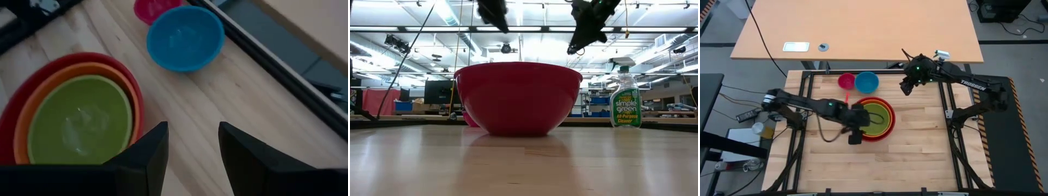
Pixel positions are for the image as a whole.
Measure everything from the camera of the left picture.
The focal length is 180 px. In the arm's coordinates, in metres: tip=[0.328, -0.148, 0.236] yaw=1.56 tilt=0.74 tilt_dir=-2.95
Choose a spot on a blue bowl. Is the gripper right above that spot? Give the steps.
Blue bowl: at (185, 37)
Spot straight below the gripper: (203, 153)
Offset right in the image ≈ -0.028 m
Offset up in the image ≈ 0.252 m
Image right, in the arm's axes = (cos(yaw), sin(yaw)) = (cos(1.56), sin(1.56)) = (0.011, 1.000)
Image up, in the arm's axes = (-sin(yaw), cos(yaw)) = (-1.000, 0.011)
Move = offset right · image right + offset up · image up = -0.028 · (0.011, 1.000) + 0.252 · (-1.000, 0.011) = (-0.252, -0.025) m
New position = tip + move = (0.328, -0.148) + (-0.252, -0.025) = (0.076, -0.173) m
Distance to move = √((-0.252)² + (-0.025)²) = 0.253 m
Lined up (within 0.02 m)? 0.253 ≥ 0.02, so no
